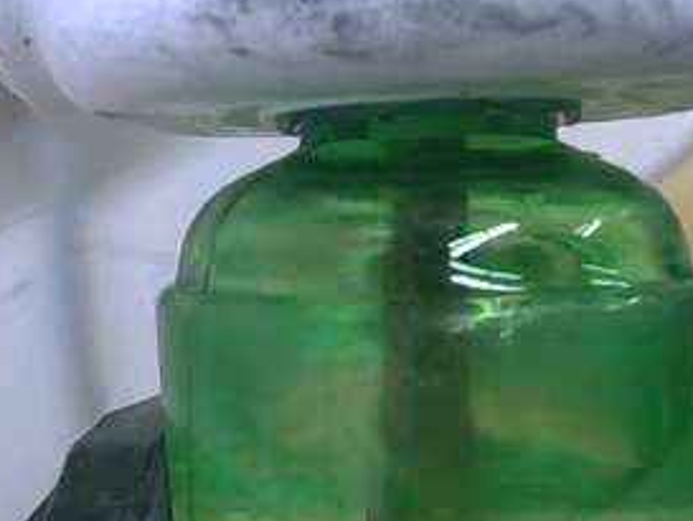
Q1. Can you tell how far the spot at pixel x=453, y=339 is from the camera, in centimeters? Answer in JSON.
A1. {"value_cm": 6.1}

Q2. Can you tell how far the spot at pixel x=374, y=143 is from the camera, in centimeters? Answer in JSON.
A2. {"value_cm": 6.8}

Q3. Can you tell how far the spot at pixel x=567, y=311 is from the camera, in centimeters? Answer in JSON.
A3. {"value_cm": 6.2}

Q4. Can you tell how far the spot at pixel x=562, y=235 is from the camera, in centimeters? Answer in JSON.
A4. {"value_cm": 6.5}

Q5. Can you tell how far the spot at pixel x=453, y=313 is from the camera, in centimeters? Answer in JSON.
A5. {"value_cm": 6.1}

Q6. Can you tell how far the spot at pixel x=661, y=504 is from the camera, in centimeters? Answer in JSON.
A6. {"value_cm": 6.6}

